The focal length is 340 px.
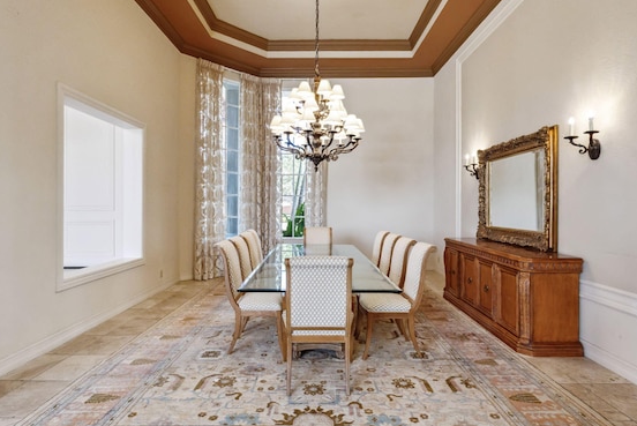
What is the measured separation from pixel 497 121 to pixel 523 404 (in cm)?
310

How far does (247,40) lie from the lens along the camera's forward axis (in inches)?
212

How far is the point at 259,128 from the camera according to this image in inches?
232

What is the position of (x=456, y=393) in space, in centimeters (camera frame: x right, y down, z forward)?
(88, 114, 221)

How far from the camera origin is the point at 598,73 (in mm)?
2609

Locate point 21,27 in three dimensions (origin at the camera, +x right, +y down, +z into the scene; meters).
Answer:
(-2.16, -1.35, 2.44)

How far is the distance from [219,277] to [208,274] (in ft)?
0.68

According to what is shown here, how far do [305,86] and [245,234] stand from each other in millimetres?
1675

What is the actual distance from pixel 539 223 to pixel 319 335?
7.73 ft

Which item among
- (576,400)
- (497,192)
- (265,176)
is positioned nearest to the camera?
(576,400)

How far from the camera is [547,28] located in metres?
3.13

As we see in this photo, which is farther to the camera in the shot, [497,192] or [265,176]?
[265,176]

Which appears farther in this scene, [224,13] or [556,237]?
[224,13]

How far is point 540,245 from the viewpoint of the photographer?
3.11 m

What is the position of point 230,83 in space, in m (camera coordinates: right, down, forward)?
(-1.51, -2.21, 5.80)

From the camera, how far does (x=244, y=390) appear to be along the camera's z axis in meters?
2.21

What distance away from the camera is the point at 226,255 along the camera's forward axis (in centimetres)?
269

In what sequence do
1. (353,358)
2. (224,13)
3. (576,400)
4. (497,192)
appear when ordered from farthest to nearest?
1. (224,13)
2. (497,192)
3. (353,358)
4. (576,400)

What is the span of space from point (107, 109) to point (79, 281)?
66.5 inches

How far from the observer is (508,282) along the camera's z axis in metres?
2.99

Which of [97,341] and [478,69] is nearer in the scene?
[97,341]

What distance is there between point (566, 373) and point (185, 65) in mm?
5810

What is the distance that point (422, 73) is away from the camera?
6.12 metres
